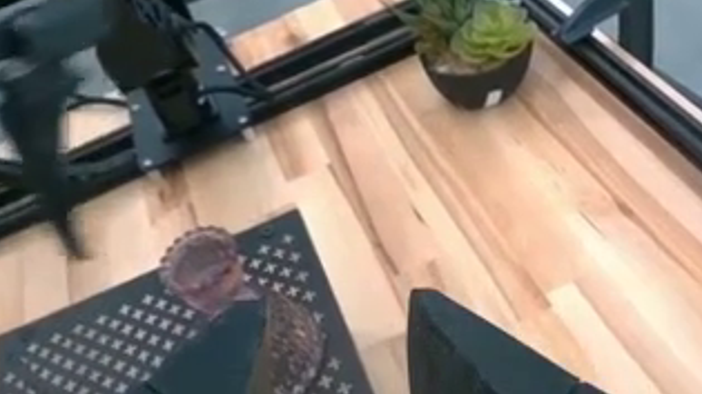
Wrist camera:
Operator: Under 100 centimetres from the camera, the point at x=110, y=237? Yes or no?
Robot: Yes
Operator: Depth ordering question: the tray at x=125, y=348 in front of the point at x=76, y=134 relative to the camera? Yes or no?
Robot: Yes
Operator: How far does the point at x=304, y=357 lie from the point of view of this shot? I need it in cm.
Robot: 38.5
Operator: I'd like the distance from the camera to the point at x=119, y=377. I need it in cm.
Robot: 40.8
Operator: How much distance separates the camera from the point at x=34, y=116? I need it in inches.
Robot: 9.9
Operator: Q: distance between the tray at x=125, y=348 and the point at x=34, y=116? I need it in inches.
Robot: 8.2
